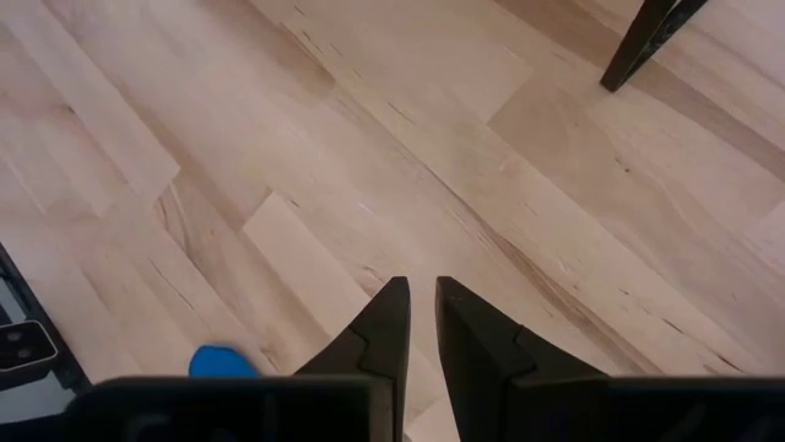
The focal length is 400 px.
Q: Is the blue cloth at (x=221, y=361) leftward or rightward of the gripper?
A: left
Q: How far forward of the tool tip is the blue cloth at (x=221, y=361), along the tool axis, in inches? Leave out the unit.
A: 5.9
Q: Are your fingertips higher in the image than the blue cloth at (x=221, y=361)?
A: yes
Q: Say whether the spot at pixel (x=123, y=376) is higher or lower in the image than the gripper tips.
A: lower
